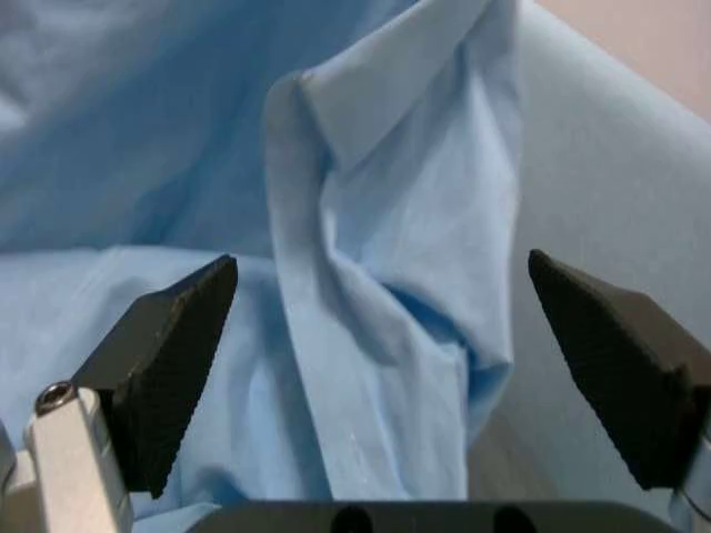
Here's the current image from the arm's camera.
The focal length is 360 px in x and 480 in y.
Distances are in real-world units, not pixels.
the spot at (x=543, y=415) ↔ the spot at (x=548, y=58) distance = 376 millimetres.
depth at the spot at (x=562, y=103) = 493 millimetres.
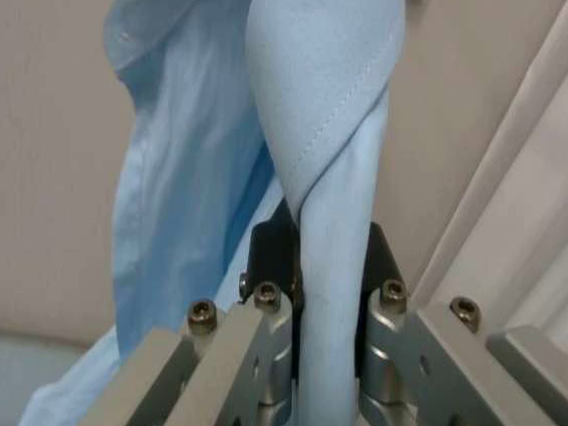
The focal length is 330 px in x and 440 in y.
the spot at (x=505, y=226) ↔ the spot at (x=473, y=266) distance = 66 millimetres.
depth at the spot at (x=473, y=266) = 523 millimetres.
